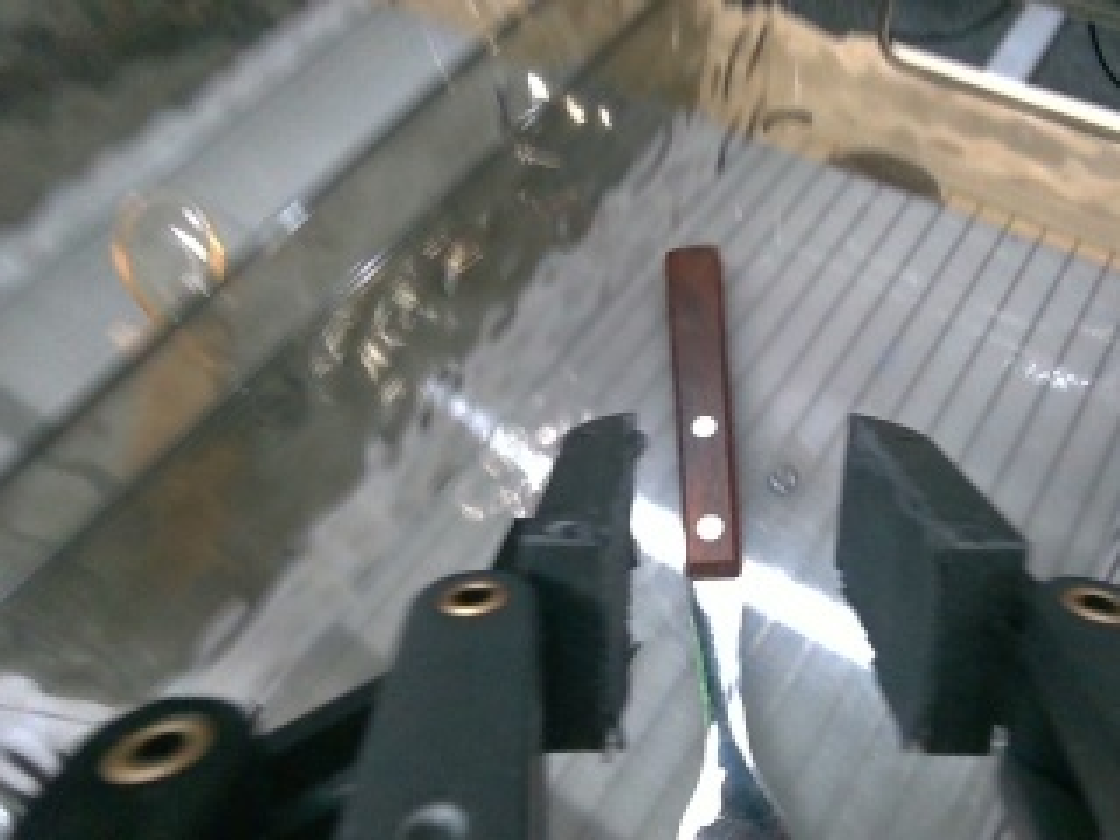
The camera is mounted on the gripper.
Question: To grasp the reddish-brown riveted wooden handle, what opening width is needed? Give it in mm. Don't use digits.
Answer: fourteen millimetres

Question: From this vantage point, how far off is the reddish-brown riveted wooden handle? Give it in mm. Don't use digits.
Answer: two hundred seventeen millimetres

